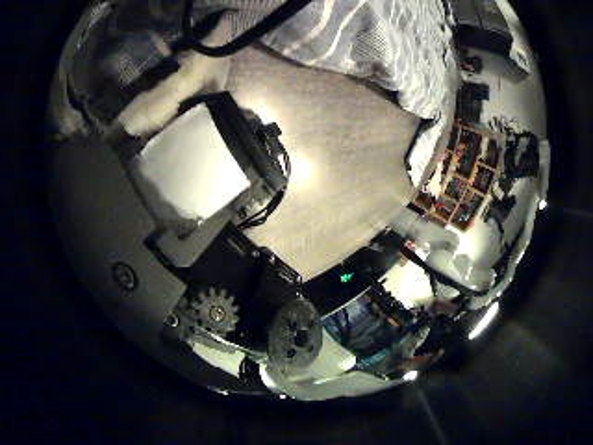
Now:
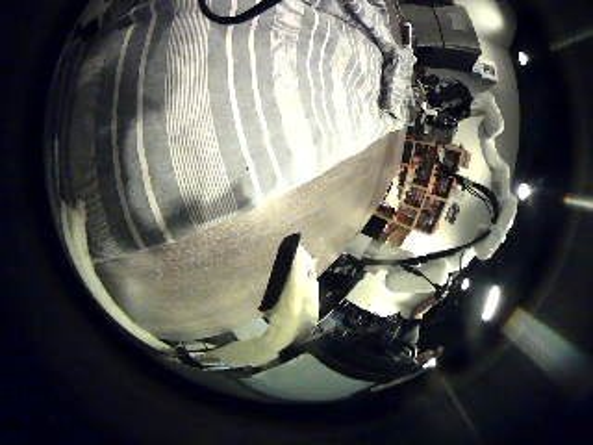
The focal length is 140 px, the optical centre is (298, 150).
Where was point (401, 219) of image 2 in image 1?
[439, 211]
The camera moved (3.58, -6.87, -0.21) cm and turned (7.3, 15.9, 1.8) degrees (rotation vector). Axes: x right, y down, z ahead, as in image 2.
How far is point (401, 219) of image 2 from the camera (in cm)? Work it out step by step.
Match in image 1: (439, 211)
Lens distortion: too large to triangulate
Depth by eye: about 200.6 cm
